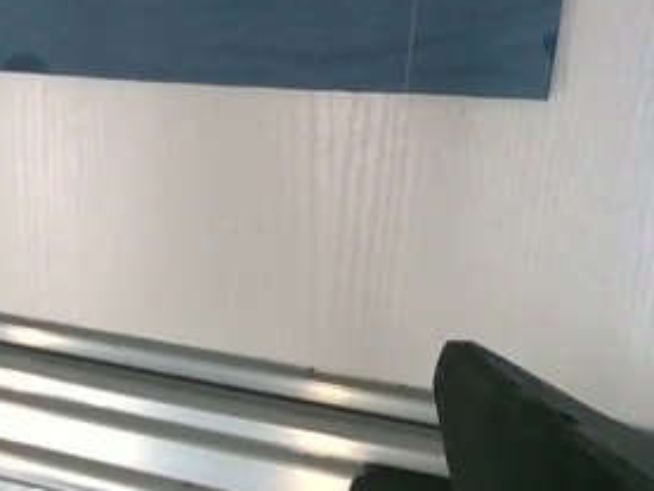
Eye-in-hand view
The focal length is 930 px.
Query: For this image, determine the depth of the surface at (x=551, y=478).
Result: 11.0 cm
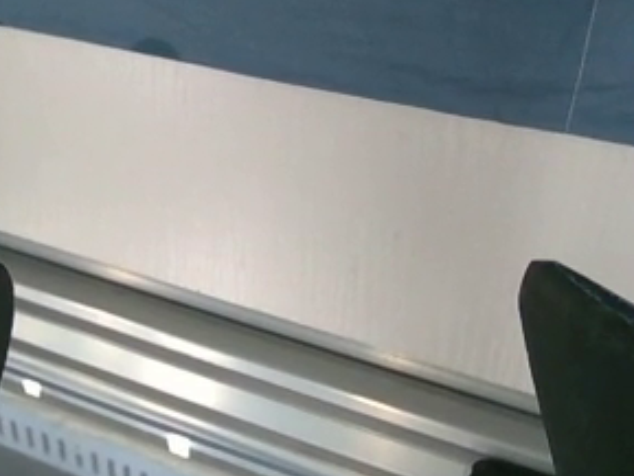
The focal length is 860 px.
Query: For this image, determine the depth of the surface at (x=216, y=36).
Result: 32.5 cm
